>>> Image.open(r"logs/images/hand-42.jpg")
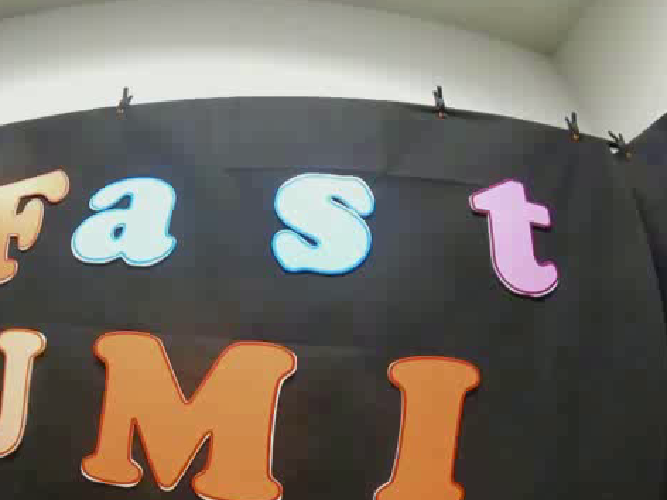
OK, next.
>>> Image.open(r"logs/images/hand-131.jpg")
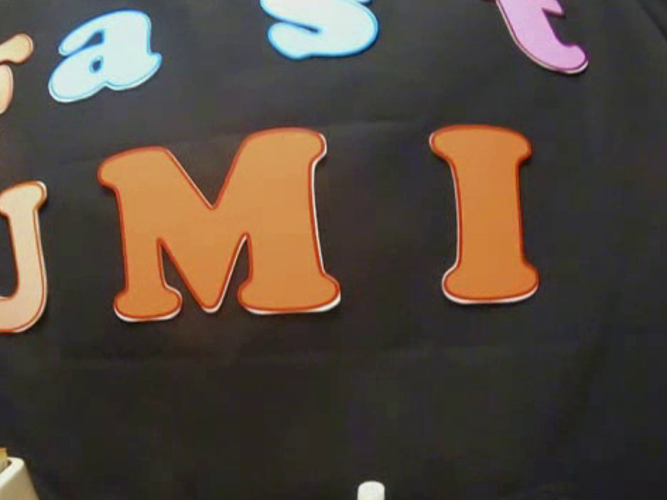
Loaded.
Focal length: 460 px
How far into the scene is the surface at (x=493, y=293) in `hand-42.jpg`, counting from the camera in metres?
0.798 m, roughly.

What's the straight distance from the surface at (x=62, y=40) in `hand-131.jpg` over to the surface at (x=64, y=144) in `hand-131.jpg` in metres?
It's about 0.265 m.

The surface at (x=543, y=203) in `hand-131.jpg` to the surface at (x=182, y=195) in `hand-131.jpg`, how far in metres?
Just about 0.530 m.

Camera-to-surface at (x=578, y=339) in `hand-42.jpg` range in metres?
It's 0.770 m away.

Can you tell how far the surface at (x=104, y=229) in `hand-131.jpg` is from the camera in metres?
Roughly 0.659 m from the viewpoint.

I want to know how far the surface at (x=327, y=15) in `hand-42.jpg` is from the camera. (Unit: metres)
I'd estimate 1.279 m.

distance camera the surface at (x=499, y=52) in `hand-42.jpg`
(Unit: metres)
1.279 m from the camera.

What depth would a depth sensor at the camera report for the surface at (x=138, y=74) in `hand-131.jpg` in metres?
About 0.669 m from the camera.

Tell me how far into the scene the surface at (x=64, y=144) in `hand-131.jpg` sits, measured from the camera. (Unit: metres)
Roughly 0.667 m from the viewpoint.

